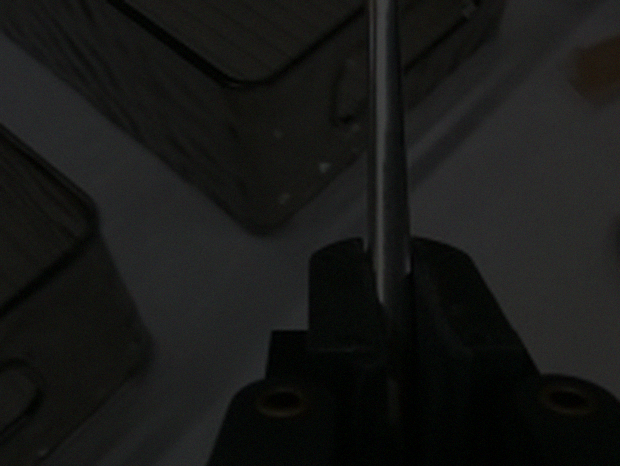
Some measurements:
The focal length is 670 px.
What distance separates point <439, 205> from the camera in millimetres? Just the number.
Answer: 244
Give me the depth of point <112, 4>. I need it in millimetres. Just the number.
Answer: 190
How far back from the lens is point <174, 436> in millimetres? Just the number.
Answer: 201
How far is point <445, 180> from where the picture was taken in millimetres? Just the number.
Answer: 249
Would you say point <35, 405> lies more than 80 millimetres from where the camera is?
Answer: Yes
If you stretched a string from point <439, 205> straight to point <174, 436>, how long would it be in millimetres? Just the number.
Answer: 121
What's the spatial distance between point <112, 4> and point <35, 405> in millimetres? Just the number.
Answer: 111
